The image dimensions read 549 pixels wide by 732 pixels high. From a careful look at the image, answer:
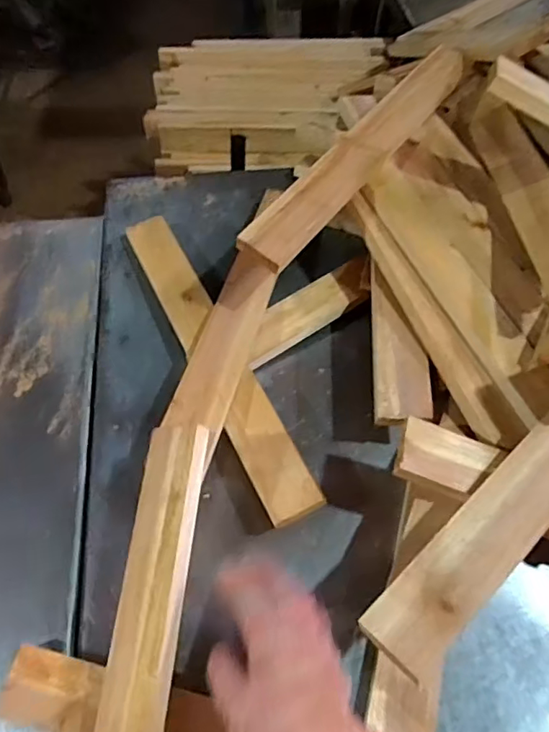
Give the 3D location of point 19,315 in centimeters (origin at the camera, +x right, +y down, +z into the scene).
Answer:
(-35.6, -7.0, 76.5)

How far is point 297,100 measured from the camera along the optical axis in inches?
50.00

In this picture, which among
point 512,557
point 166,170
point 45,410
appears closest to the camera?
point 512,557

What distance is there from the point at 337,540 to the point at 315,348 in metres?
0.258

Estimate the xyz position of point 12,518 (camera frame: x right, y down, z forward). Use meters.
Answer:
(-0.293, 0.170, 0.611)

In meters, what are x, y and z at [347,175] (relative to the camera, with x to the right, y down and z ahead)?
(0.092, -0.241, 0.691)

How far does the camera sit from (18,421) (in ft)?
2.211

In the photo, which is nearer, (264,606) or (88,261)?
(264,606)

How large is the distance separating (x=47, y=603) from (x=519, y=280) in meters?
0.655

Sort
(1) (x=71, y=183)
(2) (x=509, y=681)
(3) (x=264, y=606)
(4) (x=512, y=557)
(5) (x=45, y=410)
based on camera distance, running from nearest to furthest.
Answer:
1. (3) (x=264, y=606)
2. (4) (x=512, y=557)
3. (2) (x=509, y=681)
4. (5) (x=45, y=410)
5. (1) (x=71, y=183)

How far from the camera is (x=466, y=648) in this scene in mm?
542

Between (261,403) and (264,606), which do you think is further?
(261,403)

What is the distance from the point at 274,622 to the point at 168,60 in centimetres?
137.0

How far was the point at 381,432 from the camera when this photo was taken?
667 millimetres

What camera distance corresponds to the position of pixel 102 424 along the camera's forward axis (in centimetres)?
66.6

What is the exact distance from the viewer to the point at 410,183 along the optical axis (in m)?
0.727

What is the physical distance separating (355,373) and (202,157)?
74.6 centimetres

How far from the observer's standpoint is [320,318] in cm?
72.8

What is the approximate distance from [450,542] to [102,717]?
1.059 ft

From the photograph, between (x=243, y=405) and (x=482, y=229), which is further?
(x=482, y=229)

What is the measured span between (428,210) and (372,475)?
0.349 m

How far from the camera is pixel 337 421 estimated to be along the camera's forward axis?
0.680 metres

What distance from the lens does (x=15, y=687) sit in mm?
497
